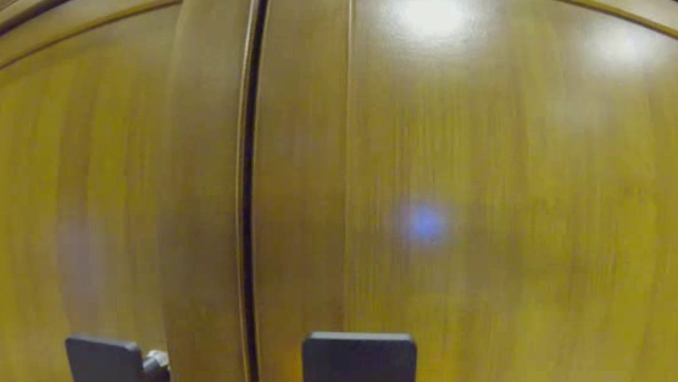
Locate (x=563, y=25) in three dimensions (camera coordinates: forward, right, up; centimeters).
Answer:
(12.3, 8.3, 8.2)

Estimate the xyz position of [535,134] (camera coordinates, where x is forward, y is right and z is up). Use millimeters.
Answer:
(120, 65, 25)

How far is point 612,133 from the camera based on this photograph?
117 millimetres

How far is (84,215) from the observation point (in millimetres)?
133

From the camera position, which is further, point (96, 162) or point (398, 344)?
point (96, 162)

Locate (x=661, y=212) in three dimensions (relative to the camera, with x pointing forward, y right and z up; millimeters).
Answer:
(112, 122, 1)

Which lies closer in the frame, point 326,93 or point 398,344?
point 398,344

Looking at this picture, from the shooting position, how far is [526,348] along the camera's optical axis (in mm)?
114

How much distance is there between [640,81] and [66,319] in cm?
26.3

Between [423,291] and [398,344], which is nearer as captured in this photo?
[398,344]

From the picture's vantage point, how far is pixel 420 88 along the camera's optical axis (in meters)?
0.125

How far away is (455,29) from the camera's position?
12.6cm

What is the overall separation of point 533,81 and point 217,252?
0.129 m

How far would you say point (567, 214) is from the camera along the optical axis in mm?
117

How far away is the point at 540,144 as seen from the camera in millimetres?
120

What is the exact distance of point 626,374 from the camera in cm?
10.7

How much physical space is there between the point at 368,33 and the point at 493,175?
70 millimetres

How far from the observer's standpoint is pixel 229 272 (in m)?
0.127

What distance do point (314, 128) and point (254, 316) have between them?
0.244 ft

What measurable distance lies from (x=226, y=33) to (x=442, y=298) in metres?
0.133
